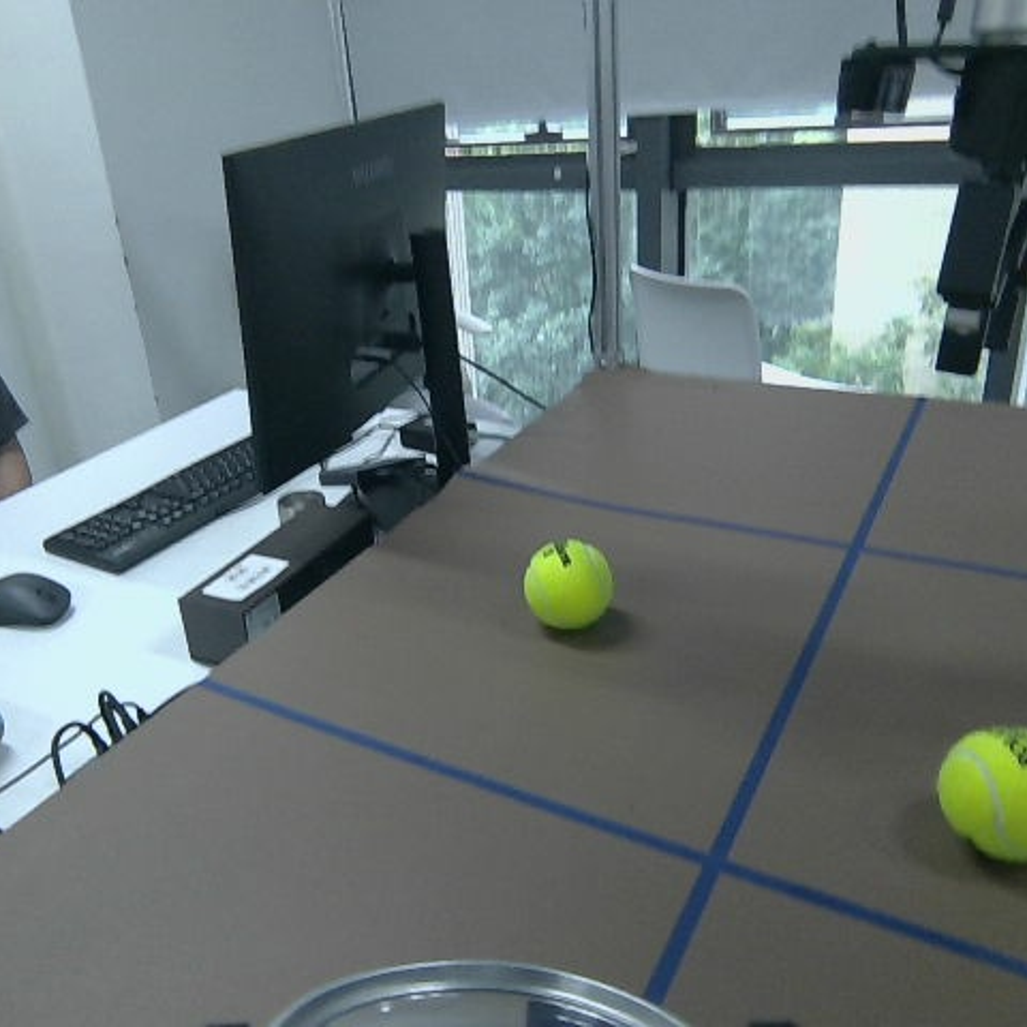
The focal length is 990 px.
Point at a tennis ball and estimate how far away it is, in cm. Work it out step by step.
Location: (1010, 792)
Edge pixels: (1010, 728), (1010, 861)
Apparent span = 861 − 728 = 133 px
Real span ≈ 6.8 cm
Distance = focal length × real span ÷ apparent span = 990 × 6.8 ÷ 133 = 50.6 cm
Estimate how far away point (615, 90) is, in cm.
115.7
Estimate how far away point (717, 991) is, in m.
0.48
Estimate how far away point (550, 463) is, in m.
1.07
